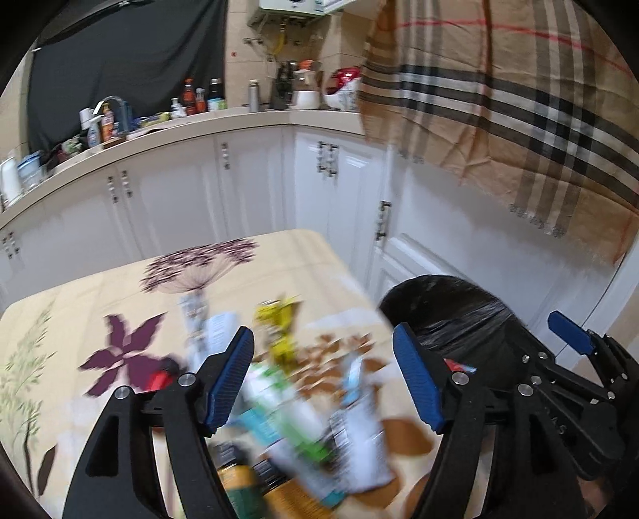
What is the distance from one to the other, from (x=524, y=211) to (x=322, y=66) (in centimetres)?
140.3

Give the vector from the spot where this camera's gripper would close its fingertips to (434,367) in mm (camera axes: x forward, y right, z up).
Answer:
(-50, 42, -3)

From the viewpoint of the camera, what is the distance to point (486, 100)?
252mm

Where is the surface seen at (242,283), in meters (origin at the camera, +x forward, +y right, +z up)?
(0.273, -0.093, -0.018)

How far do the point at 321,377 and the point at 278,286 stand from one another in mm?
119

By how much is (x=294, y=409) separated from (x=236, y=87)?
5.287 ft

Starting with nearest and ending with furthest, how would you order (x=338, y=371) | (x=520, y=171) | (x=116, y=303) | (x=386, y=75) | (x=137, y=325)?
(x=338, y=371)
(x=137, y=325)
(x=116, y=303)
(x=520, y=171)
(x=386, y=75)

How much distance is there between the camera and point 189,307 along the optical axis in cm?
22.3

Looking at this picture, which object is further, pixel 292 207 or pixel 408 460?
pixel 292 207

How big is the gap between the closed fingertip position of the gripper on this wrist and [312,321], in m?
0.10

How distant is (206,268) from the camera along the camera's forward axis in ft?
0.96

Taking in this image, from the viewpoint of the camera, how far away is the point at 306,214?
3.618ft

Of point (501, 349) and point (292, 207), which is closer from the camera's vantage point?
point (501, 349)

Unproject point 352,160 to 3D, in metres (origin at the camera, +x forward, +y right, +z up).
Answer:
(0.700, 0.092, 0.330)

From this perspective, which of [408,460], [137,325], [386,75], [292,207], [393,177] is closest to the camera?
[408,460]

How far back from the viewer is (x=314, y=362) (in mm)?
196

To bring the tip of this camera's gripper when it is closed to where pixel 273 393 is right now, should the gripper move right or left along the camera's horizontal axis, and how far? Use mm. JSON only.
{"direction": "left", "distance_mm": 33}

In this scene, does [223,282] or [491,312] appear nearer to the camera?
[223,282]

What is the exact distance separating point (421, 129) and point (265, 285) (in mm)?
404

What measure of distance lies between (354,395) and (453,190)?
457 mm

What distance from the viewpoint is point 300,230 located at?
370 millimetres

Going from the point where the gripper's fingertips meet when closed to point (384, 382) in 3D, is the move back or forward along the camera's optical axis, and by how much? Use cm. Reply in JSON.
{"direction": "forward", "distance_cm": 5.0}

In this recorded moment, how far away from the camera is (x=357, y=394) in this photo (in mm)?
144

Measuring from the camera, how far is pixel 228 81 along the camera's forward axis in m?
1.07

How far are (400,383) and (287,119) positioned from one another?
1052 mm

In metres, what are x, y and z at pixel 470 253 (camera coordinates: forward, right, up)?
(0.447, 0.309, 0.030)

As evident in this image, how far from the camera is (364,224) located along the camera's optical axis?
0.75m
